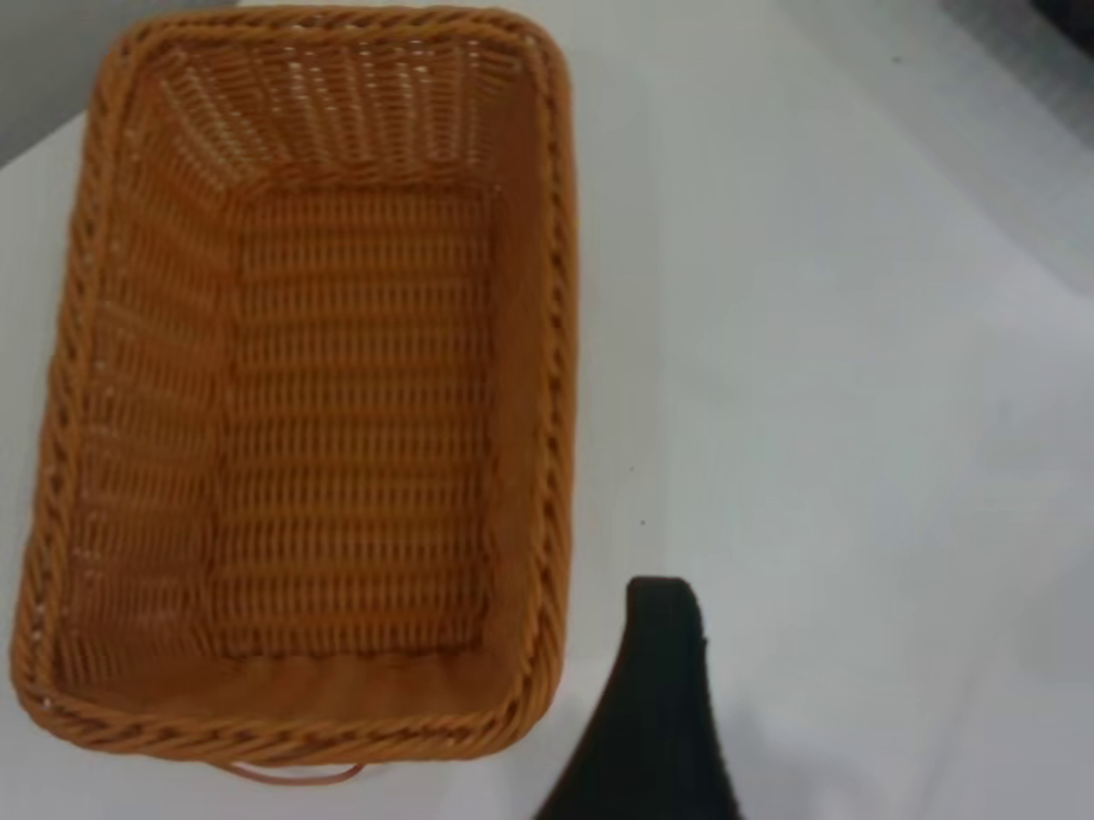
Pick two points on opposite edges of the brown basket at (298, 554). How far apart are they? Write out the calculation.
True size ≈ 20.5 cm
Edges: (51, 376), (573, 394)
Size in the image = √((573 − 51)² + (394 − 376)²) = 522 px
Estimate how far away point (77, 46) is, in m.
0.61
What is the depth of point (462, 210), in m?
0.53
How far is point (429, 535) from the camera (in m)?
0.48
